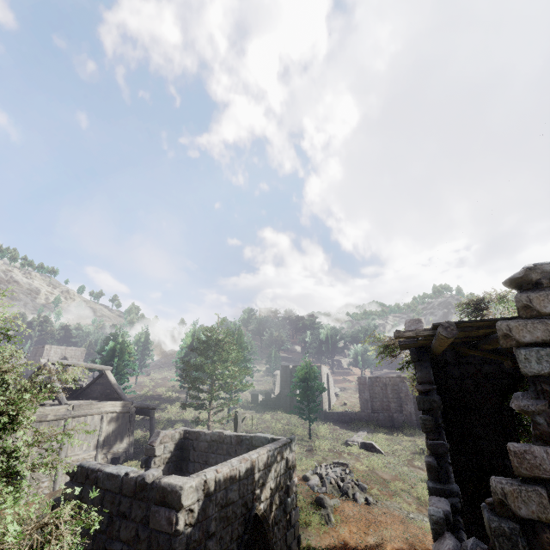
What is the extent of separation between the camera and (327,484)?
17172 millimetres

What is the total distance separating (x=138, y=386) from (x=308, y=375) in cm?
4243

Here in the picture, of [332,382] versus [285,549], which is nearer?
[285,549]

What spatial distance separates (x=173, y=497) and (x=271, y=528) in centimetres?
447

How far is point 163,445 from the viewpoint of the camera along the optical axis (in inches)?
466

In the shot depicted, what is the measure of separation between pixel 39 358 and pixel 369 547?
4971cm

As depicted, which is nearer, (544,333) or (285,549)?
(544,333)

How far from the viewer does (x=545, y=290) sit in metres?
4.05

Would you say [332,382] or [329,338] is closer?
[332,382]

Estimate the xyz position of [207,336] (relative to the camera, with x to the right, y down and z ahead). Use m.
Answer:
(-6.10, 5.55, 24.86)

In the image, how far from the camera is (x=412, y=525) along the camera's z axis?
47.3 ft

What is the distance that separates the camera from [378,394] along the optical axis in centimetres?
3550

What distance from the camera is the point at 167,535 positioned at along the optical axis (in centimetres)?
568

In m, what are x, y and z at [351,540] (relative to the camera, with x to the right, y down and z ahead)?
(3.50, 12.22, 12.67)

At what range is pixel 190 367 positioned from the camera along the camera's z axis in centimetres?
2345

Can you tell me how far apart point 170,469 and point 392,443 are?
24920mm

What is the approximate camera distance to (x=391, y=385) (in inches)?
1385

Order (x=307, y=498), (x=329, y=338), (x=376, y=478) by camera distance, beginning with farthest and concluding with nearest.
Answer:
(x=329, y=338), (x=376, y=478), (x=307, y=498)

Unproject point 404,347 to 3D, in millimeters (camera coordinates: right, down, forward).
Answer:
(3564, 2001, 7578)

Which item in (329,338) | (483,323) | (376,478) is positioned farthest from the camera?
(329,338)

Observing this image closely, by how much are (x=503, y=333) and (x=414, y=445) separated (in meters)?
30.7

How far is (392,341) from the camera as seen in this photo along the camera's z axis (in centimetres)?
1203

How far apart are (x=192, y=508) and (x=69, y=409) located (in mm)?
17953
